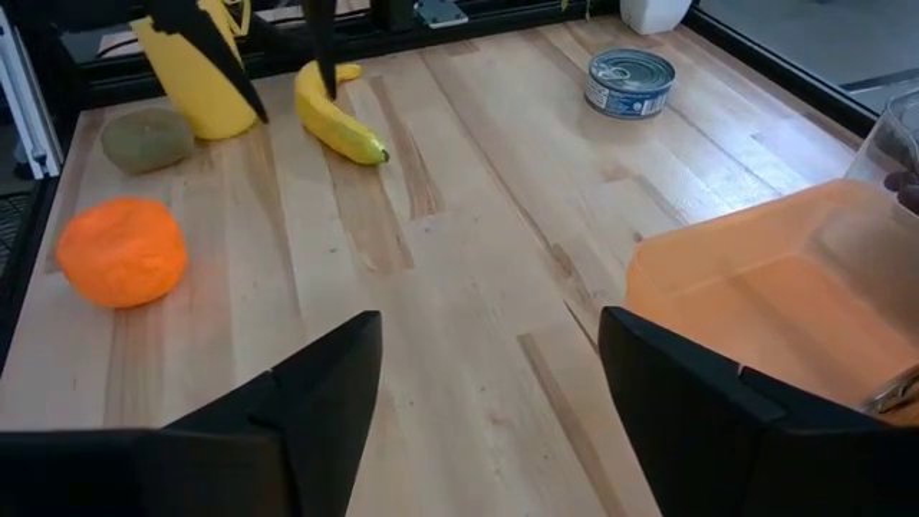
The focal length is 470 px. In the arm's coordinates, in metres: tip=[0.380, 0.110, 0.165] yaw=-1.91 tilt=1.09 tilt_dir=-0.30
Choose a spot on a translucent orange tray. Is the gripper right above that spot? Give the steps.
Translucent orange tray: pixel (780, 282)
Spot straight below the gripper: (503, 515)
Gap right in the image: about 0.209 m
Gap up in the image: about 0.148 m
Image right, in the arm's axes = (cos(yaw), sin(yaw)) = (cos(-1.91), sin(-1.91)) = (-0.333, -0.943)
Image up, in the arm's axes = (-sin(yaw), cos(yaw)) = (0.943, -0.333)
Move = gap right * image right + gap up * image up = 0.209 * (-0.333, -0.943) + 0.148 * (0.943, -0.333) = (0.070, -0.246) m
New position = tip + move = (0.380, 0.110) + (0.070, -0.246) = (0.450, -0.136) m
Length of the move = sqrt(0.070^2 + (-0.246)^2) = 0.256 m
Lined up (within 0.02 m)? 0.256 >= 0.02, so no
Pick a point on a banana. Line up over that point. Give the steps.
Banana: pixel (346, 135)
Spot straight below the gripper: (503, 515)
Gap right in the image: about -0.121 m
Gap up in the image: about 0.298 m
Image right, in the arm's axes = (cos(yaw), sin(yaw)) = (cos(-1.91), sin(-1.91)) = (-0.333, -0.943)
Image up, in the arm's axes = (-sin(yaw), cos(yaw)) = (0.943, -0.333)
Move = gap right * image right + gap up * image up = -0.121 * (-0.333, -0.943) + 0.298 * (0.943, -0.333) = (0.321, 0.015) m
New position = tip + move = (0.380, 0.110) + (0.321, 0.015) = (0.701, 0.125) m
Length of the move = sqrt(0.321^2 + 0.015^2) = 0.321 m
Lined up before the move (within 0.02 m)? 0.321 >= 0.02, so no
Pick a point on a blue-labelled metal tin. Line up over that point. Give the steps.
Blue-labelled metal tin: pixel (633, 73)
Spot straight below the gripper: (503, 515)
Gap right in the image: about 0.156 m
Gap up in the image: about 0.389 m
Image right, in the arm's axes = (cos(yaw), sin(yaw)) = (cos(-1.91), sin(-1.91)) = (-0.333, -0.943)
Image up, in the arm's axes = (-sin(yaw), cos(yaw)) = (0.943, -0.333)
Move = gap right * image right + gap up * image up = 0.156 * (-0.333, -0.943) + 0.389 * (0.943, -0.333) = (0.315, -0.277) m
New position = tip + move = (0.380, 0.110) + (0.315, -0.277) = (0.695, -0.167) m
Length of the move = sqrt(0.315^2 + (-0.277)^2) = 0.419 m
Lined up before the move (within 0.02 m)? 0.419 >= 0.02, so no
